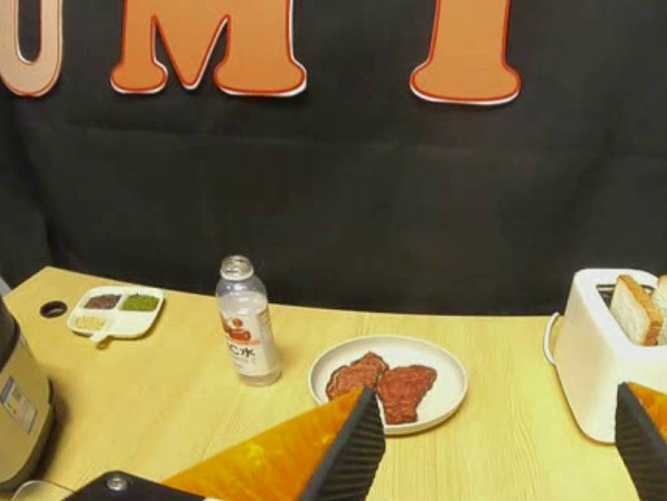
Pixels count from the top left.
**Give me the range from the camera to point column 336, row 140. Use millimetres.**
Close to 731 millimetres.

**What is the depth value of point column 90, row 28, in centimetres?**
Estimated at 71.1 centimetres.

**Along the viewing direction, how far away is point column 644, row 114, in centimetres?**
Its depth is about 60.6 centimetres.

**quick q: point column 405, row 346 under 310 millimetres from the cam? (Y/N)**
N

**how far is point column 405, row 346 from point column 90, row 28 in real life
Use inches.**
Somewhere around 30.4 inches.

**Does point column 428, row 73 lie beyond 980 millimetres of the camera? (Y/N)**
N

